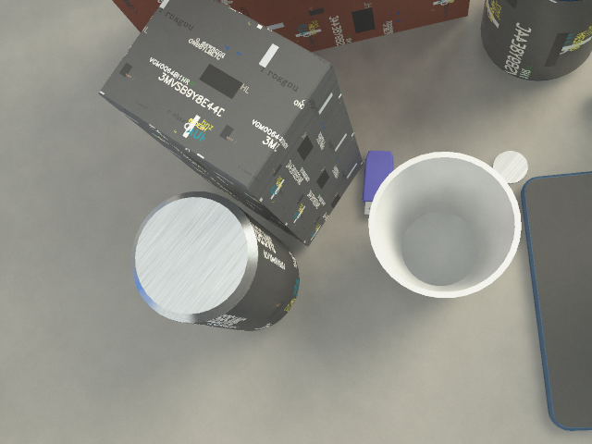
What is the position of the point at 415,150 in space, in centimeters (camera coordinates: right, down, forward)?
(7.9, -4.7, 44.3)

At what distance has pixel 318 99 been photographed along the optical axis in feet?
0.999

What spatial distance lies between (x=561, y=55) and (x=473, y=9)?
8.2 cm

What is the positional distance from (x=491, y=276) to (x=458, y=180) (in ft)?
0.213

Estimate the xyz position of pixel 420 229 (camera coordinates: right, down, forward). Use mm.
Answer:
(80, 5, 429)

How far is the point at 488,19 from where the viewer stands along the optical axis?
0.409 meters

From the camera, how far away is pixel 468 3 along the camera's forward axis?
437 mm

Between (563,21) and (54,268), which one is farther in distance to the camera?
(54,268)

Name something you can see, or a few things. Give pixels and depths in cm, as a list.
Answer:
- box [241, 111]: 29.7 cm
- cup [445, 225]: 42.6 cm
- plug [376, 175]: 43.7 cm
- coin [511, 166]: 42.8 cm

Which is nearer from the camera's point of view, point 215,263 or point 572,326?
point 215,263

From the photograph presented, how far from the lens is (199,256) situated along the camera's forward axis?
0.328 m

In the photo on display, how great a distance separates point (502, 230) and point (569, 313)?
3.18 inches

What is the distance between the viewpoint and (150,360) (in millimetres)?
449

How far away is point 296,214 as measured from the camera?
376mm

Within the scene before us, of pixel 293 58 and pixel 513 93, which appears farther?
pixel 513 93

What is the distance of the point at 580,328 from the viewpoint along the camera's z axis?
1.299 ft

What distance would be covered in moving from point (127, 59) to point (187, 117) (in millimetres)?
43

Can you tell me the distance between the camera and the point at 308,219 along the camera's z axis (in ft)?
1.330
